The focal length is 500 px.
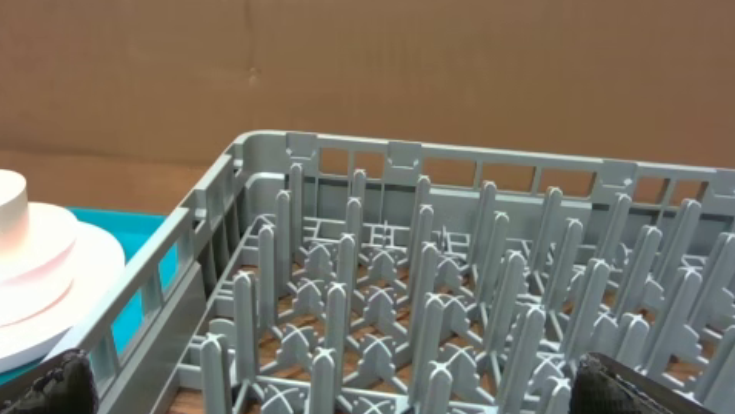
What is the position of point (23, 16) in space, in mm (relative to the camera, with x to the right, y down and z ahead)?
(-409, -227, 555)

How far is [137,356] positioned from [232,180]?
190 millimetres

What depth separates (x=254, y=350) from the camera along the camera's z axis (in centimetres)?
30.2

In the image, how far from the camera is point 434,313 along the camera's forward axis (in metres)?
0.273

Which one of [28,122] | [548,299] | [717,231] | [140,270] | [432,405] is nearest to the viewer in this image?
[432,405]

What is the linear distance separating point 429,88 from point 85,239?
1.276 ft

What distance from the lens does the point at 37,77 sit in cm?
58.8

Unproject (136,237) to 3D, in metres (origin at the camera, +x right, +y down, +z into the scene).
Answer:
(-0.218, 0.029, 0.455)

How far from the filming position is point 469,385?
12.44 inches

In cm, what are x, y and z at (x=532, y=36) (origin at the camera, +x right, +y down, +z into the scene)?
(17.6, -18.4, 54.4)

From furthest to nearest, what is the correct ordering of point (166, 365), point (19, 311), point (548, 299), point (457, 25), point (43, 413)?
point (457, 25)
point (548, 299)
point (19, 311)
point (166, 365)
point (43, 413)

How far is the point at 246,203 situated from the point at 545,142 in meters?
0.356

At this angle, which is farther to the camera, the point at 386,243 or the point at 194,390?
the point at 386,243

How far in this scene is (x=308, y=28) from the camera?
0.549m

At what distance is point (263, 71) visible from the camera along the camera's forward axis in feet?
1.879

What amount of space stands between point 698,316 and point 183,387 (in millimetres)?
375

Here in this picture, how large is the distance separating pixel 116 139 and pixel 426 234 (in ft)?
1.425

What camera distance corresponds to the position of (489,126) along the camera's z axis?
1.942 feet

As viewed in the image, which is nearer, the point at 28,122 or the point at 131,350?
the point at 131,350

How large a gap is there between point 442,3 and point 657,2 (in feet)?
0.711

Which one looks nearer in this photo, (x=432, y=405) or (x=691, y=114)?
(x=432, y=405)

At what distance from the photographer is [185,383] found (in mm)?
311

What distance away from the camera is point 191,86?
0.585 meters
